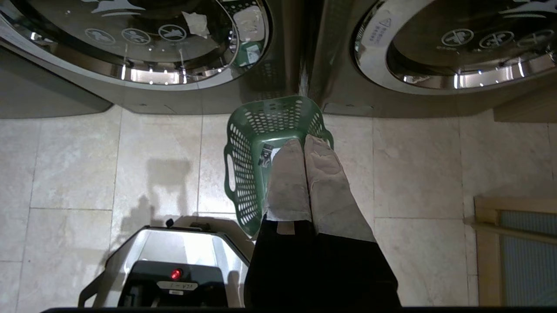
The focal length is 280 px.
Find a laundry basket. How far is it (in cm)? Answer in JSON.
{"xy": [260, 143], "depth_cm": 109.9}
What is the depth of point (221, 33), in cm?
58.1
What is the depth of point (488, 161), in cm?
106.1
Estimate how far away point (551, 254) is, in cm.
75.4
